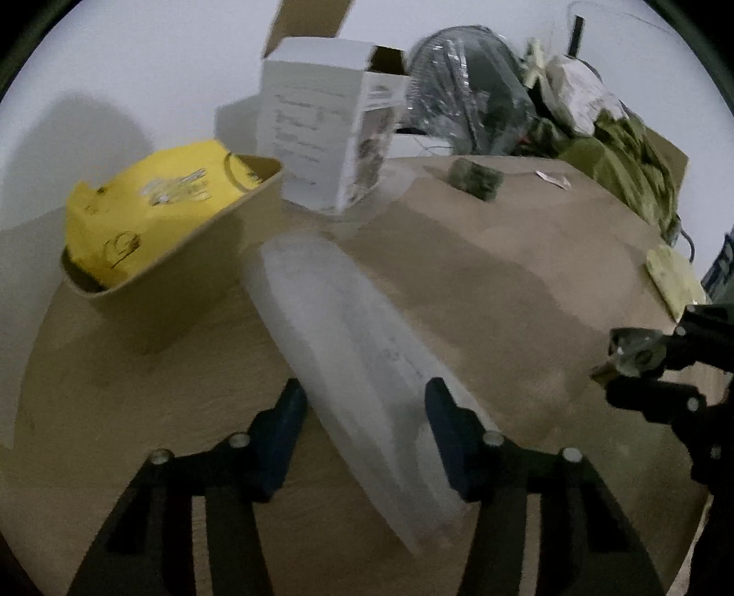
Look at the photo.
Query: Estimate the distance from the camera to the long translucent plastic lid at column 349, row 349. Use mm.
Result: 142mm
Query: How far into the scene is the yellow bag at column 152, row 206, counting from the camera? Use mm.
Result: 113mm
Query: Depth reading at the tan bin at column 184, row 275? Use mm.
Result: 124mm
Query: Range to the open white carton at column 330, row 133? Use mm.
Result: 175mm
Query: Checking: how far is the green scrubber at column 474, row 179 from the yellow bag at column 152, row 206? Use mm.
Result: 315mm
